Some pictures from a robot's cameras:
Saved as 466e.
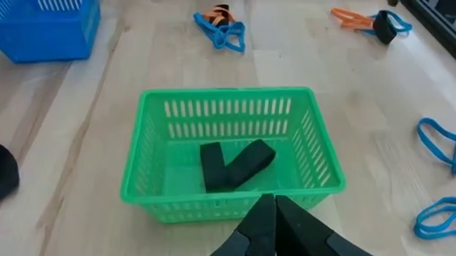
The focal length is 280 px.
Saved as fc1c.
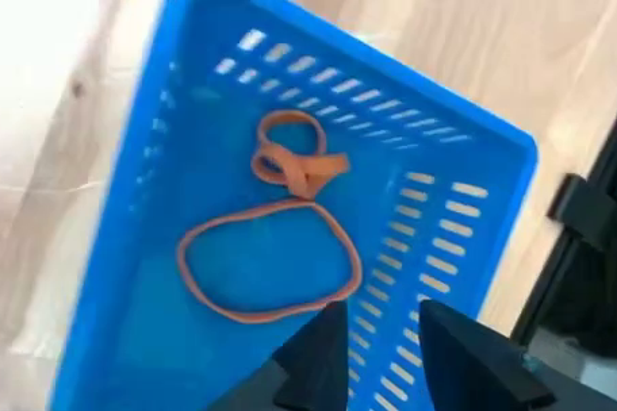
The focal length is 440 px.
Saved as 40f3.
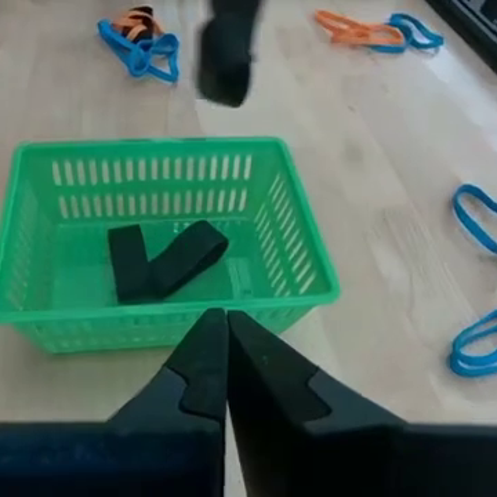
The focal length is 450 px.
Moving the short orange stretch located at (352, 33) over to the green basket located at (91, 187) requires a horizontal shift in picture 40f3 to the left.
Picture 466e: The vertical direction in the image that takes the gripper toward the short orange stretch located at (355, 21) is up.
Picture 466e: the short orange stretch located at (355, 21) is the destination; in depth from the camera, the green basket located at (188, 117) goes farther
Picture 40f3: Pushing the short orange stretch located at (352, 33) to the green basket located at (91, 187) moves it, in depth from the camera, closer
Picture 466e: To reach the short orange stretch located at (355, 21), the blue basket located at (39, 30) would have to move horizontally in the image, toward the right.
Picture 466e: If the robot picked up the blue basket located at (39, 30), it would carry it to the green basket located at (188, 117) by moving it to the right in the frame.
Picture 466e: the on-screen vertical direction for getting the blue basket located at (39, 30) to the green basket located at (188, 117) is down
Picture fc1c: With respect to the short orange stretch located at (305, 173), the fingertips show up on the right side of the frame.
